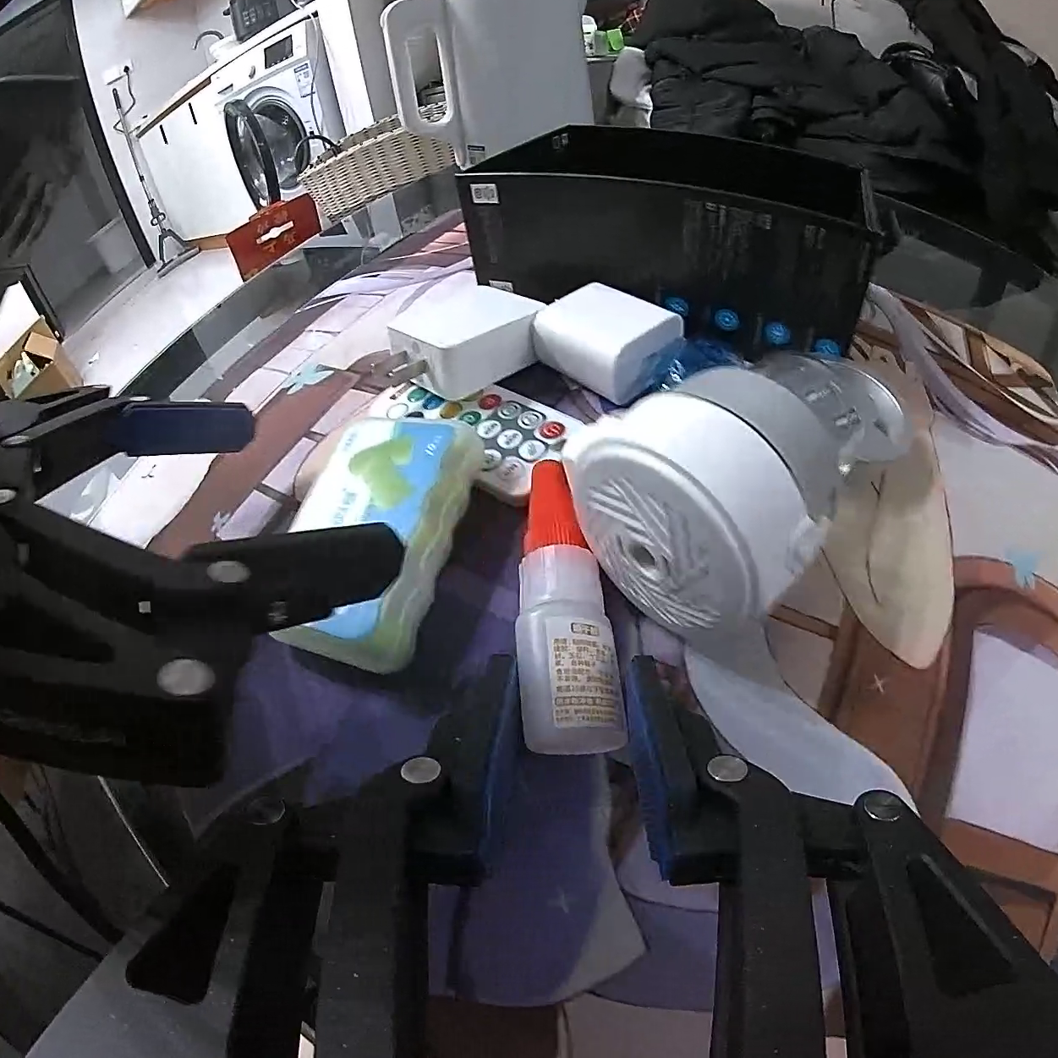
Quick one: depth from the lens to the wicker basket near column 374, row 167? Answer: 82.0 centimeters
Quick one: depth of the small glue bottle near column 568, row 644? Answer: 11.3 centimeters
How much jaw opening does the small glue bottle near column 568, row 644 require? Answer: 2.0 centimeters
